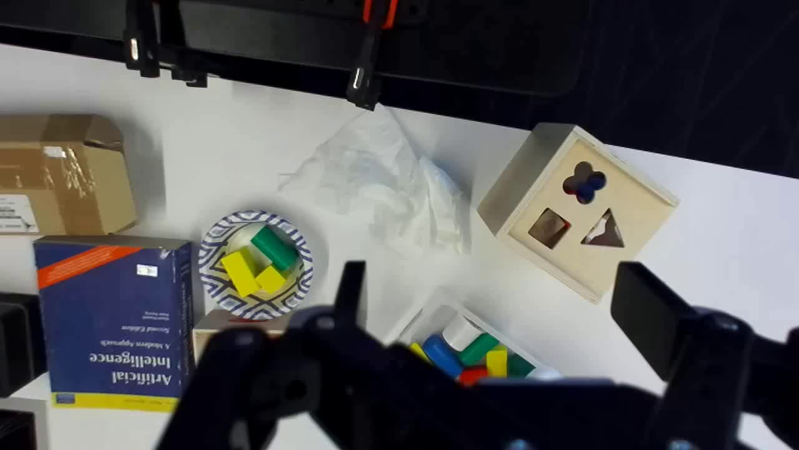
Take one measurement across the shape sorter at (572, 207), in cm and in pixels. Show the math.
Actual size: about 13.6 cm
Endpoints: (533, 262), (612, 154)
Size in the image = sqrt((612 - 533)^2 + (262 - 154)^2) = 134 px
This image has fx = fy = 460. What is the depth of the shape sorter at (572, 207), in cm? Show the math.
Distance from the camera = focal length * actual size / size in the image = 460 * 13.6 / 134 = 46.7 cm
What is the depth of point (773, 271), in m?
0.64
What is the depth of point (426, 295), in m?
0.65
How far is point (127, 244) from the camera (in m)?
0.58
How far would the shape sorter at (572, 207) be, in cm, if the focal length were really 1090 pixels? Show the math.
Distance from the camera = focal length * actual size / size in the image = 1090 * 13.6 / 134 = 110.6 cm
